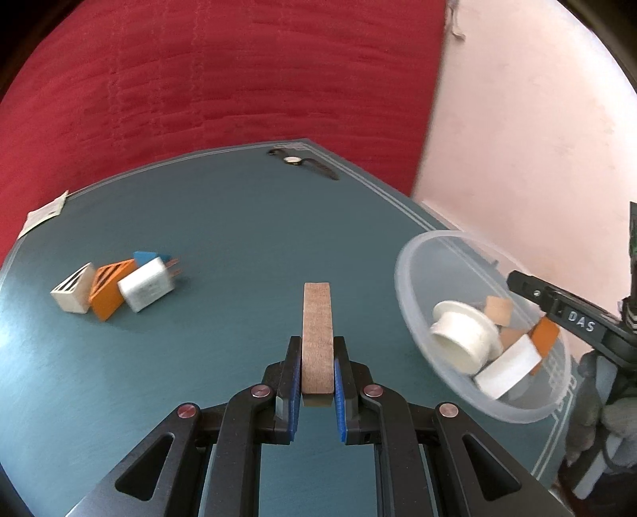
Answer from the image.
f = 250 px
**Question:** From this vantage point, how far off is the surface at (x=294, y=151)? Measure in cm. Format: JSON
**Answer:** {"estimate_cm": 49.5}

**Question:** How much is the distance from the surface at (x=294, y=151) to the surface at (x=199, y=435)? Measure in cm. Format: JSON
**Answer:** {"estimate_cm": 54.9}

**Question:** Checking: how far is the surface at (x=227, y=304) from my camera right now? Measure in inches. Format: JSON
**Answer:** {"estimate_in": 7.6}

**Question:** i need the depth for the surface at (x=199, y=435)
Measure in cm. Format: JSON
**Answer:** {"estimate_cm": 6.2}

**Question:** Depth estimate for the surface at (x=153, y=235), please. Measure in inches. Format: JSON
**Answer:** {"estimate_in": 9.7}

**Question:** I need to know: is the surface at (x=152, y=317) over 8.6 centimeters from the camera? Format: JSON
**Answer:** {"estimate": true}

